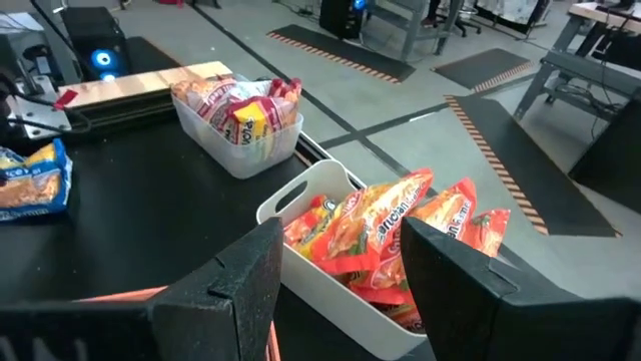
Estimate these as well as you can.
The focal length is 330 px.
Prompt: Does the orange ramen packet at (x=351, y=239) lie left or right of the jaws?
Response: Right

Prompt: How far ahead of the fingertips is the blue-and-yellow noodle packet at (x=34, y=175), measured along the gripper's pointing direction? A rough figure will do. Say it as you would aloud.
Response: Twenty-six centimetres

Prompt: Straight-line distance, gripper fingertips to the white bin at (x=368, y=326)? A rough figure will do. Say it as you would aloud.
Response: Twenty-one centimetres

Prompt: How far does the blue-and-yellow noodle packet at (x=34, y=175) sit to either side of the jaws? A rough figure will do. Say it as you would aloud.
Response: Left by thirty-four centimetres

Prompt: vertical offset of the orange ramen packet at (x=351, y=239) from the tool axis in the end effector's frame? A rough figure will do. Say it as you would aloud.
Response: Down by eight centimetres

